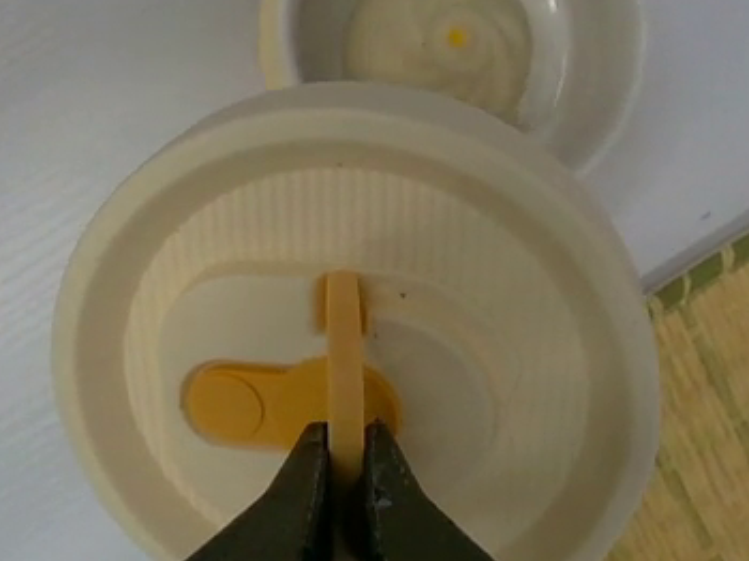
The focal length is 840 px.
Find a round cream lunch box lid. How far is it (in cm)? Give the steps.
Position in the image: (508, 335)
Opposite edges: (55, 308), (653, 355)
Apparent size = √((653 − 55)² + (355 − 308)²) = 600 px
Actual size ≈ 10.6 cm
Distance from the camera = focal length × actual size / apparent size = 840 × 10.6 / 600 = 14.8 cm
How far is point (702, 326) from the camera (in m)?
0.313
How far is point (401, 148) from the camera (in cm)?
13.7
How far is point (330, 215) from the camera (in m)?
0.143
